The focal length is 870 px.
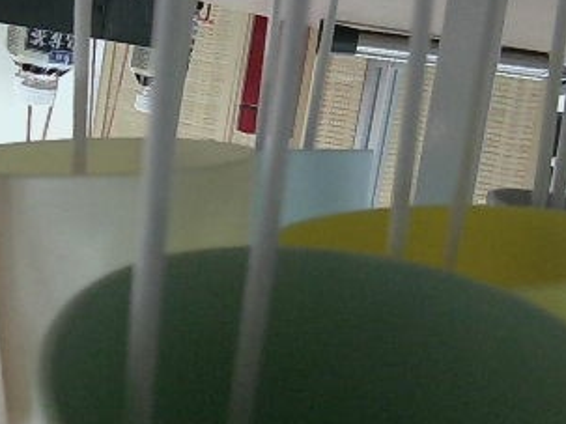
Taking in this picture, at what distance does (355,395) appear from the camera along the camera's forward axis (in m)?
0.158

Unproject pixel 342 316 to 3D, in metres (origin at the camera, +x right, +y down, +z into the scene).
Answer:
(0.010, 0.018, 0.156)

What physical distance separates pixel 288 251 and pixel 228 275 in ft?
0.038

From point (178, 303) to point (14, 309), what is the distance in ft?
0.154

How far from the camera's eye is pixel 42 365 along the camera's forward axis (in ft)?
0.382

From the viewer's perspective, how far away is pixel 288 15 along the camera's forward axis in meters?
0.124

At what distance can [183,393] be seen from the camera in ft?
0.489

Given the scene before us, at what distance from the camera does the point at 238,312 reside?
0.503 ft

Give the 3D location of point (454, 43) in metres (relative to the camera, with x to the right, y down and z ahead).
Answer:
(0.055, -0.054, 0.281)

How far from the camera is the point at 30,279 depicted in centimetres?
17.3

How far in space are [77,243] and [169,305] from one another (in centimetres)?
3.6

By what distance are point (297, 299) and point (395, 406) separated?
0.024m

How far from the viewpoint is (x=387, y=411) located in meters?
0.156

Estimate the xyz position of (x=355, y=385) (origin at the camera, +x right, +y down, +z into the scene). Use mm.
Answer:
(13, 31, 158)

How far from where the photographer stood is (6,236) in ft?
0.562

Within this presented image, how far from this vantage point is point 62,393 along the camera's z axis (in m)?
0.121
